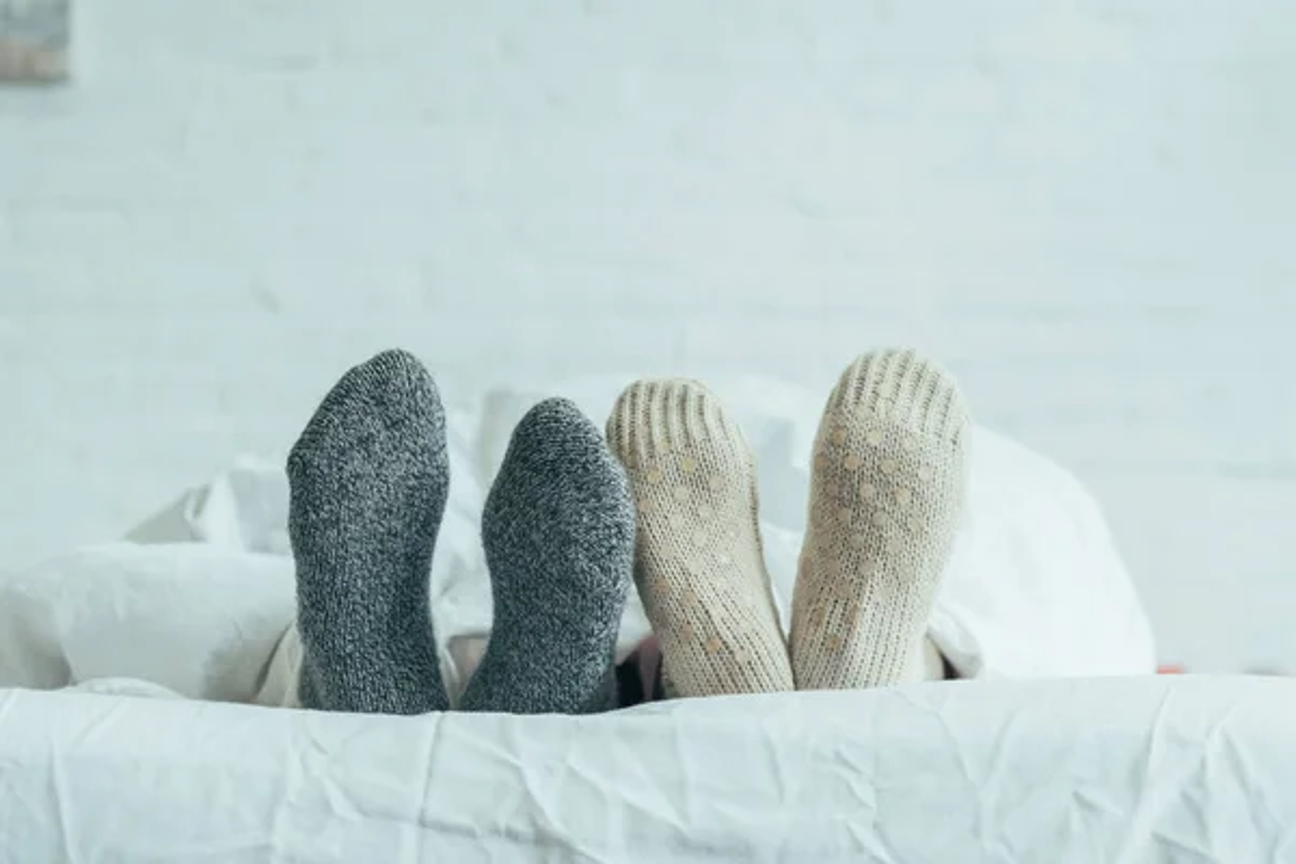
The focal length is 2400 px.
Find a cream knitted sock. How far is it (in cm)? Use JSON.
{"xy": [878, 523], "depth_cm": 162.9}
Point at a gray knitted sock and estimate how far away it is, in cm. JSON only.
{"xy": [370, 541], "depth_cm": 150.7}
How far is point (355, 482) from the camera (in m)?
1.50
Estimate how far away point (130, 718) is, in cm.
133.1
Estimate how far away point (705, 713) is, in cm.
132.8
